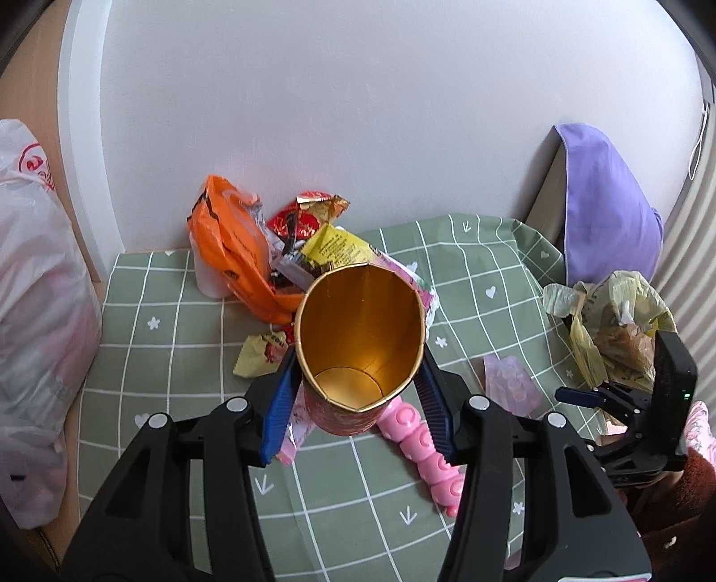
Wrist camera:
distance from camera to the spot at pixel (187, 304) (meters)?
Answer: roughly 0.239 m
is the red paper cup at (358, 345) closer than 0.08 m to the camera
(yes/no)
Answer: no
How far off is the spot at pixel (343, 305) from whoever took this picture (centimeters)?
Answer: roughly 13.4 cm
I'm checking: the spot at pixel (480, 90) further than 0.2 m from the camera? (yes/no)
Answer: yes
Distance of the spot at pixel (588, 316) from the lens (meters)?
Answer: roughly 0.281 m
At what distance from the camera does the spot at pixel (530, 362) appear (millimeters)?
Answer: roughly 287 mm
